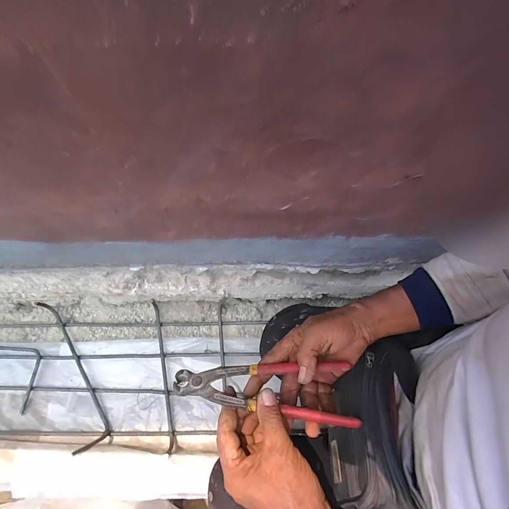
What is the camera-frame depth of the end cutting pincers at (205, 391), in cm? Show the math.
Opposite edges: (173, 384), (361, 421)
Actual size parallel to the image plane ≈ 23.5 cm
Size in pixels = √((361 - 173)² + (421 - 384)²) = 192 px
Focal length ≈ 300 px
Distance = focal length · actual size / size in pixels = 300 · 23.5 / 192 = 36.7 cm
